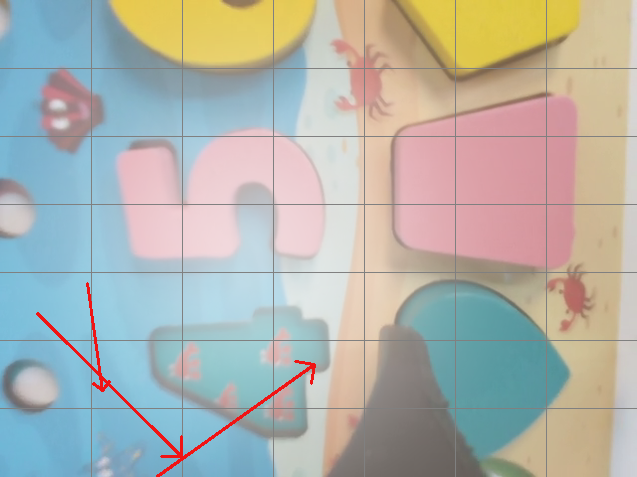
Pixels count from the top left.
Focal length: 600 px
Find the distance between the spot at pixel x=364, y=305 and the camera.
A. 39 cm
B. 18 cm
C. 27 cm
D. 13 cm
D
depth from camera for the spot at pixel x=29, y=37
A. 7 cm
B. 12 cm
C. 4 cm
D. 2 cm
B
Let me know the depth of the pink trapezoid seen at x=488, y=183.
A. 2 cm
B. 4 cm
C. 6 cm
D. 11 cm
D
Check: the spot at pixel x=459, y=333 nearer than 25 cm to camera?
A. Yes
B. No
A
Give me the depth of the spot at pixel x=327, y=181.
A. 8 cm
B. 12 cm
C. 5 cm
B
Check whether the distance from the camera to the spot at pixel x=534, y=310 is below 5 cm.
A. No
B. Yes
A
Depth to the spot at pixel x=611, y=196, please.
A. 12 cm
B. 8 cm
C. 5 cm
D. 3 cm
A
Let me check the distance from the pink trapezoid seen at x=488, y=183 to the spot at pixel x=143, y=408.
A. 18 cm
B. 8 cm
B
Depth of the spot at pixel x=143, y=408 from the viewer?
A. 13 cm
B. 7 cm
A
